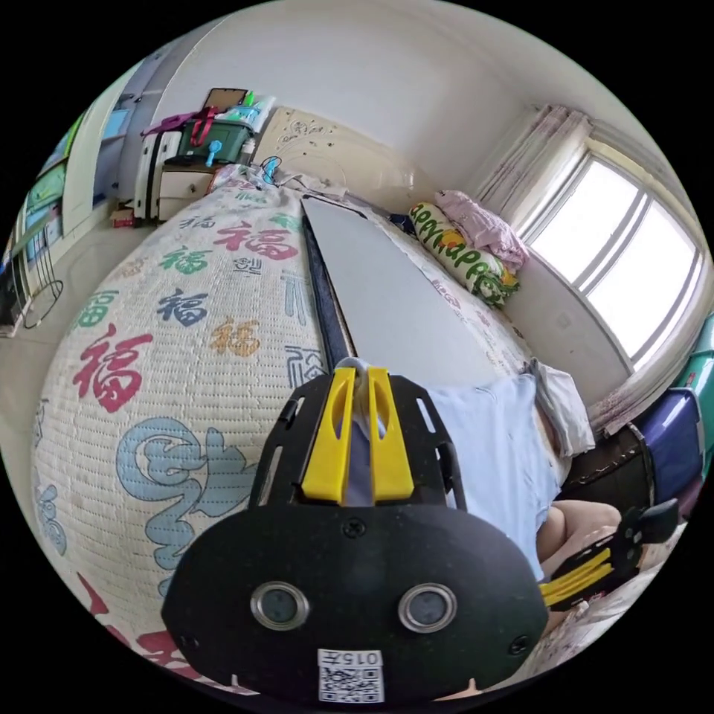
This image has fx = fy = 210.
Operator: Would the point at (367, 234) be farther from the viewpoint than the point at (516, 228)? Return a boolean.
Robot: false
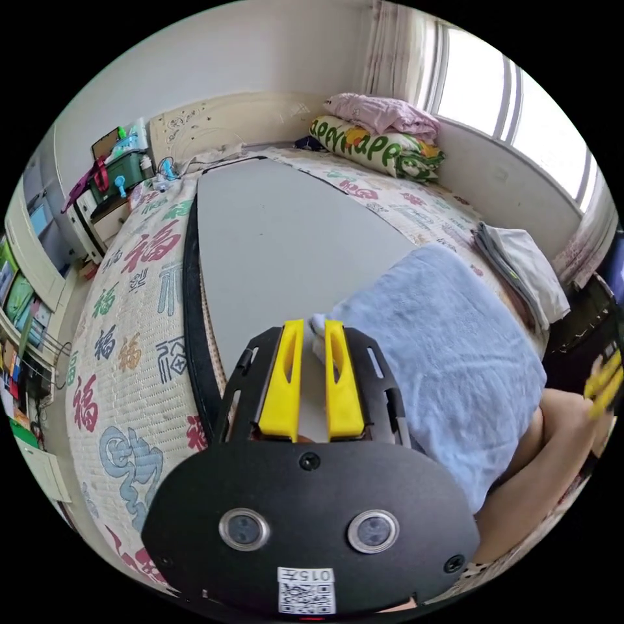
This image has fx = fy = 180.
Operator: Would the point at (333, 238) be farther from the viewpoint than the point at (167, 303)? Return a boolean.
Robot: true
